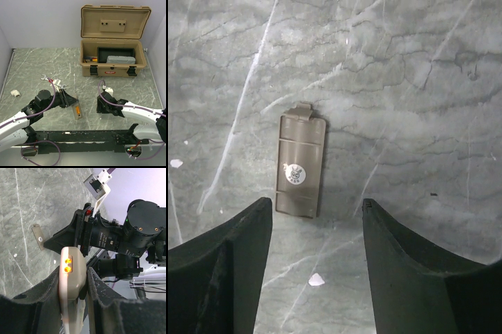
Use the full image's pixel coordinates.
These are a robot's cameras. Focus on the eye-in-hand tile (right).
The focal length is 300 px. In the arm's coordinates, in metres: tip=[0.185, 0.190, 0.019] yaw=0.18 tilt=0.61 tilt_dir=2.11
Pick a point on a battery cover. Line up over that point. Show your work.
Battery cover: pixel (300, 165)
Where the gripper would land: (320, 195)
Gap right in the picture ~ -0.011 m
Gap up in the picture ~ 0.015 m
Picture right, in the arm's axes = (cos(yaw), sin(yaw)) = (cos(0.18), sin(0.18)) = (0.984, 0.179)
Picture up, in the arm's axes = (-sin(yaw), cos(yaw)) = (-0.179, 0.984)
Move = gap right * picture right + gap up * picture up = -0.011 * (0.984, 0.179) + 0.015 * (-0.179, 0.984) = (-0.014, 0.013) m
Goal = tip + move = (0.185, 0.190) + (-0.014, 0.013) = (0.171, 0.203) m
Length of the move = sqrt((-0.014)**2 + 0.013**2) = 0.019 m
Lined up to begin with (within 0.02 m)? 0.019 < 0.02, so yes
